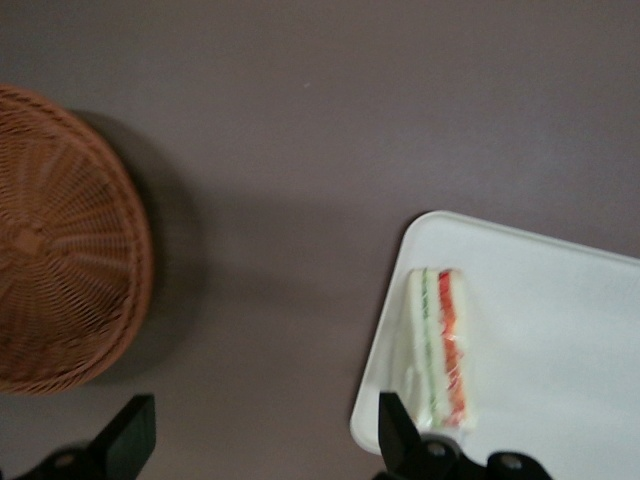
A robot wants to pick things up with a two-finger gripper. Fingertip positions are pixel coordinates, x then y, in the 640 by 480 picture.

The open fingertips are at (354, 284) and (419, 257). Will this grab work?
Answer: No

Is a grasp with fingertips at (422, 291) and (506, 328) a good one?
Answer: No

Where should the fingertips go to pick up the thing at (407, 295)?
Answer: [[406, 409], [482, 378]]

